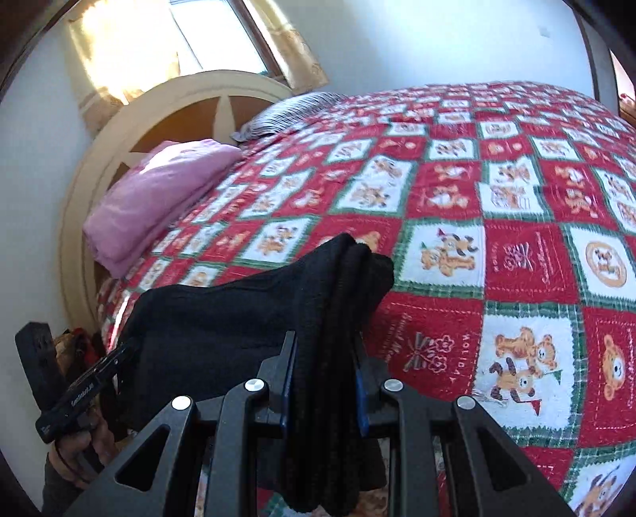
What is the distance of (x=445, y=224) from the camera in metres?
0.210

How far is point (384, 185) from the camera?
295mm

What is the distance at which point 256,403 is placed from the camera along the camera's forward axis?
0.230 feet

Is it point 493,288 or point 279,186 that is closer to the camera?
point 493,288

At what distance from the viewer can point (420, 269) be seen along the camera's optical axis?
0.188 m

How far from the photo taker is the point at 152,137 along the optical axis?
77.2 cm

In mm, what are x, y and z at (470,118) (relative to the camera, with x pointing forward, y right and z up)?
(373, 325, 336)

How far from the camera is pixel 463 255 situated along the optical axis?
17.9 cm

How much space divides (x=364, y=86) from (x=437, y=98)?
162.4cm

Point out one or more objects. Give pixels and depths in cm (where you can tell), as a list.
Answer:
- striped pillow (294, 107): 100.9 cm
- cream headboard (167, 103): 76.9 cm
- pants (239, 318)

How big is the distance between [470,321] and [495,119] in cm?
47.6

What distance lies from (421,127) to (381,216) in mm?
308

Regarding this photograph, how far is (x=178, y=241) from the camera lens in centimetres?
45.3

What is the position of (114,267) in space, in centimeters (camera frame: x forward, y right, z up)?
(49.2, -56.2, 1.6)

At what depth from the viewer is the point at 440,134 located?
35.9 cm

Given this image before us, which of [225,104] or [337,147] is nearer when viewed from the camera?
[337,147]

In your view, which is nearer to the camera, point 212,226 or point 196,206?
point 212,226

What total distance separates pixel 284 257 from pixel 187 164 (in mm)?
596
